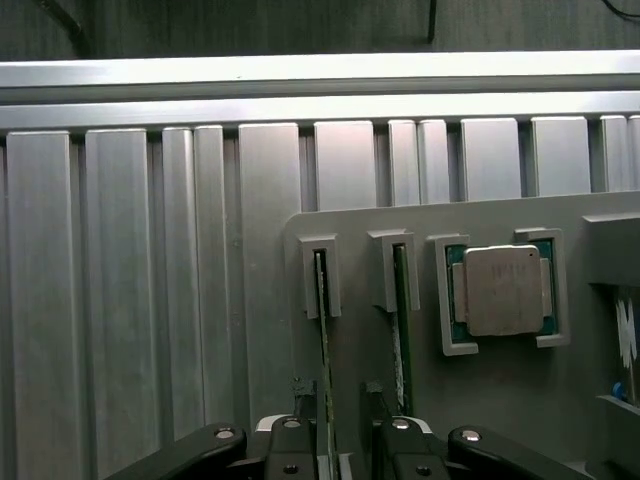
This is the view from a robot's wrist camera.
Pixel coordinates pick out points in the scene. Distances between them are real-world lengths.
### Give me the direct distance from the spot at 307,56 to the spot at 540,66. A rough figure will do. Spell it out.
thirteen centimetres

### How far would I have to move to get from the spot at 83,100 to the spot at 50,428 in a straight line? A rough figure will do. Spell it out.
seventeen centimetres

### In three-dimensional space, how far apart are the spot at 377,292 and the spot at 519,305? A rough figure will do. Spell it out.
seven centimetres

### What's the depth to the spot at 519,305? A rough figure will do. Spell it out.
nineteen centimetres

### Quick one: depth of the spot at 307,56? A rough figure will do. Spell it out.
twenty-one centimetres

